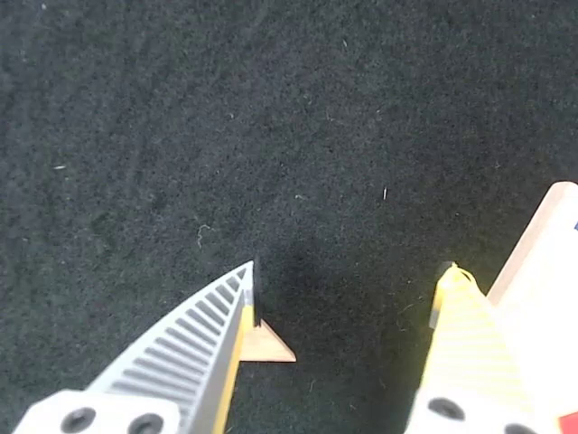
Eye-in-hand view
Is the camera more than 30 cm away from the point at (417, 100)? No
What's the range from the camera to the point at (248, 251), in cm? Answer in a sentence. The camera sees the point at (248, 251) at a depth of 14.6 cm.
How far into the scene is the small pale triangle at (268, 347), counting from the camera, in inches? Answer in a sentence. The camera sees the small pale triangle at (268, 347) at a depth of 5.8 in.
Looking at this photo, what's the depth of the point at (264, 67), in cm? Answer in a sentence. Measured from the camera, the point at (264, 67) is 14.4 cm away.
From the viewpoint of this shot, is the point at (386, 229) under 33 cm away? Yes
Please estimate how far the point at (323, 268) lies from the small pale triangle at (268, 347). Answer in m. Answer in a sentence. The distance separating the point at (323, 268) and the small pale triangle at (268, 347) is roughly 0.034 m.
